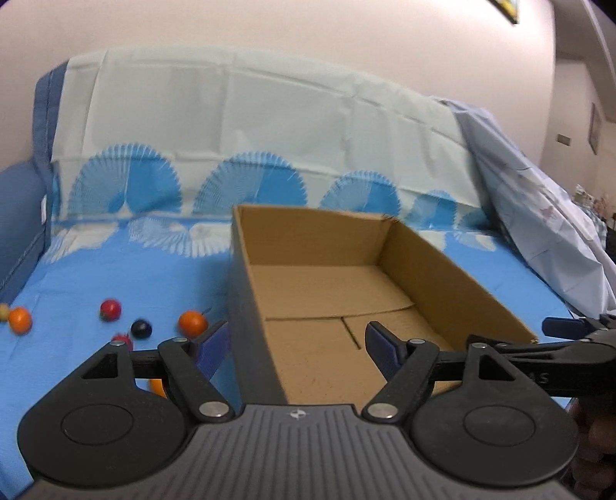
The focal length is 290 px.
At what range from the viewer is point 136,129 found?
19.59 inches

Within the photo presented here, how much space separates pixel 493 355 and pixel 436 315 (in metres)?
0.356

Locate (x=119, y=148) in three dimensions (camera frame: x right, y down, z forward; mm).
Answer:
(-387, -232, 492)

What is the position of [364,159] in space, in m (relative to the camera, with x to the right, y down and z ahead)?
(0.173, -0.265, 0.734)

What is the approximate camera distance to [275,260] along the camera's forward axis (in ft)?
1.583

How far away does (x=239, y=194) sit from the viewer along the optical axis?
636 millimetres

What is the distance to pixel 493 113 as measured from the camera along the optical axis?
3.406 feet

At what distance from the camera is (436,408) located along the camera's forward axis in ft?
0.187

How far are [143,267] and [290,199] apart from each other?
0.385 meters

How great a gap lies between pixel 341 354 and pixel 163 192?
493mm

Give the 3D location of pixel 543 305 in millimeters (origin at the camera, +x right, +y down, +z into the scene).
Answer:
(656, 132, 559)

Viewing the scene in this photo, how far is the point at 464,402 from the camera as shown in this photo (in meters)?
0.057

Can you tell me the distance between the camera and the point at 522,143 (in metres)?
1.216

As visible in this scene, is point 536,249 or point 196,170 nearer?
point 196,170

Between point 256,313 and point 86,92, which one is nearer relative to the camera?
point 256,313

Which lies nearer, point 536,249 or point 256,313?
point 256,313

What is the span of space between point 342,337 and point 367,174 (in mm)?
522

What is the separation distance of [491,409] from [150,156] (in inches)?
25.85

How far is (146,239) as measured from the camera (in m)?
0.524

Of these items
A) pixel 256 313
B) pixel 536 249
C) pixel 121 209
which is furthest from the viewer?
pixel 536 249

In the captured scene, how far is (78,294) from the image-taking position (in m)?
0.348

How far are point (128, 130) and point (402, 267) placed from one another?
0.617 meters

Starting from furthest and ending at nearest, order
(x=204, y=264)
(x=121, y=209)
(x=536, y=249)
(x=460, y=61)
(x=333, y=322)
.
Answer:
(x=460, y=61) > (x=536, y=249) > (x=121, y=209) > (x=204, y=264) > (x=333, y=322)
